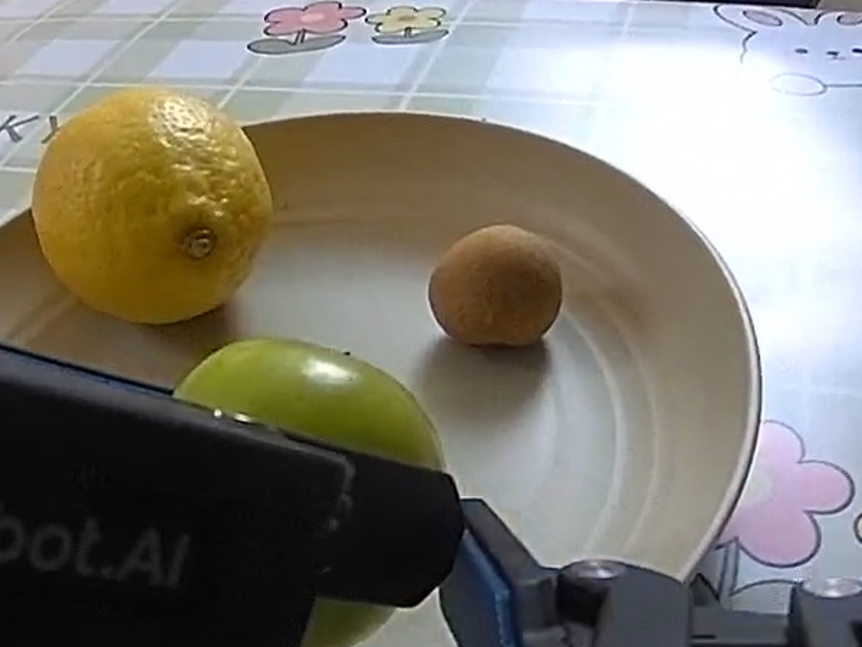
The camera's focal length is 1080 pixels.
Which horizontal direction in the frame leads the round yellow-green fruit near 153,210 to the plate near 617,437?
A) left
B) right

B

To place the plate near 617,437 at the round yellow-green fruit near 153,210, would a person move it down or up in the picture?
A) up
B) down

A

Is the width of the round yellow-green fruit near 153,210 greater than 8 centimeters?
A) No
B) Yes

A

